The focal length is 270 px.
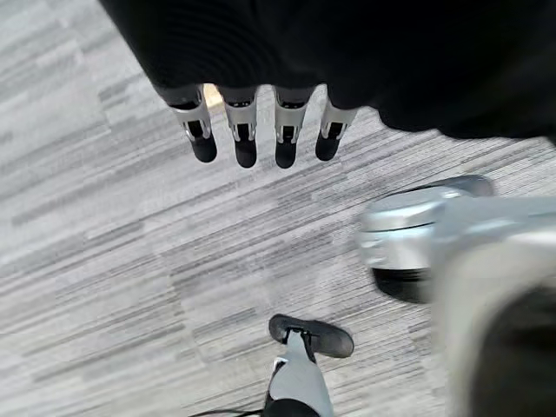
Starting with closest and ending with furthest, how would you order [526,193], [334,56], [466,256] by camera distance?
[334,56]
[466,256]
[526,193]

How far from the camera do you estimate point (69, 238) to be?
663mm

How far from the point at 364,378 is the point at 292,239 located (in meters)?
0.349

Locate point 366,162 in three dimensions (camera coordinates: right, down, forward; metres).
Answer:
(0.179, -0.132, 0.589)

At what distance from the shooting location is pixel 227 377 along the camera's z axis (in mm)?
630

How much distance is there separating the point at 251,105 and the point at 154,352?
0.686 m

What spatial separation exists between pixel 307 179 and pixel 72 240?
0.583 m

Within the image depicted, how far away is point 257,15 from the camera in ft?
0.164

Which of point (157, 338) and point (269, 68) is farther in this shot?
point (157, 338)

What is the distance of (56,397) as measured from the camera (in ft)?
2.251

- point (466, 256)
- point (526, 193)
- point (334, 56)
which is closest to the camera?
point (334, 56)

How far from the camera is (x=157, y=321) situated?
0.643 m

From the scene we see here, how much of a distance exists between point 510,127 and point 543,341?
0.534 ft

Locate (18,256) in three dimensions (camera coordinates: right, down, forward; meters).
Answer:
(-0.662, 0.082, 0.682)

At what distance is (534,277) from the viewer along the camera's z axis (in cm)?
18.6

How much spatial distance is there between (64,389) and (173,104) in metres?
0.884

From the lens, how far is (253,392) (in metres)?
0.626

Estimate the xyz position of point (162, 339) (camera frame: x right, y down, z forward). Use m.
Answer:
(-0.283, 0.270, 0.643)

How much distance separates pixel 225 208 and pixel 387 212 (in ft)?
1.370

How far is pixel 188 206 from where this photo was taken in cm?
62.9

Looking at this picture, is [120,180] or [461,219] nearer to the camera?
[461,219]

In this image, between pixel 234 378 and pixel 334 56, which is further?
pixel 234 378

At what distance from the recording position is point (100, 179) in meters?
0.652
